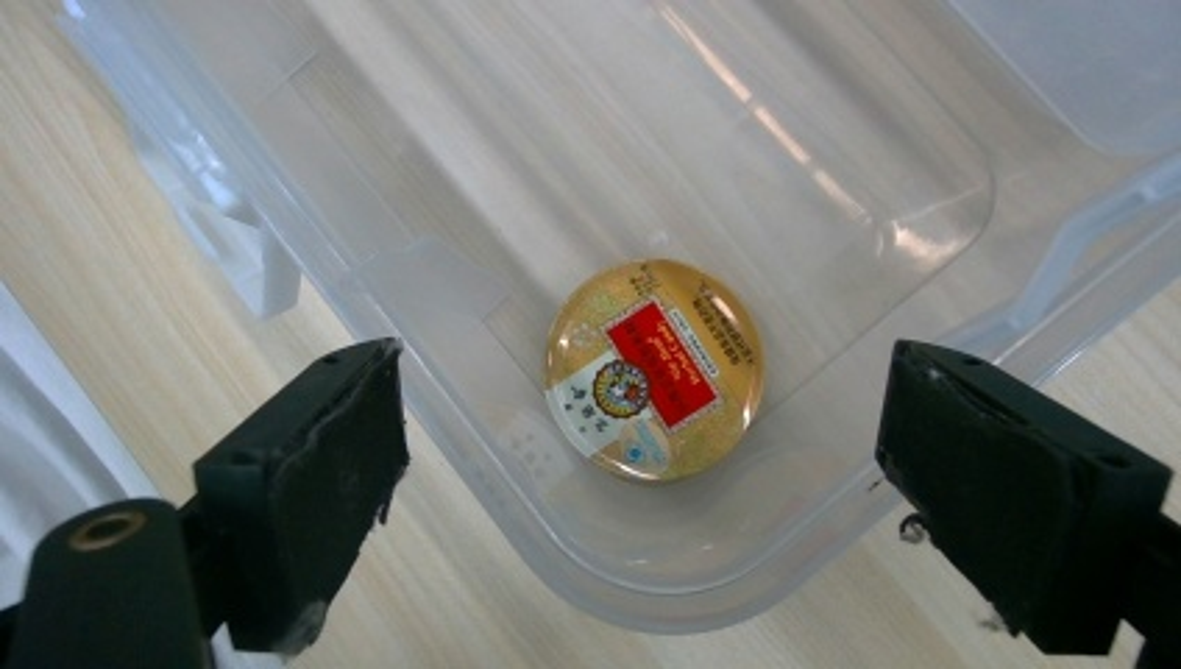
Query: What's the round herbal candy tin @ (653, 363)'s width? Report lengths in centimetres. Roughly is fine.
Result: 7 cm
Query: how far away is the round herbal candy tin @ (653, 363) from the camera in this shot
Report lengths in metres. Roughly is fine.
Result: 0.19 m
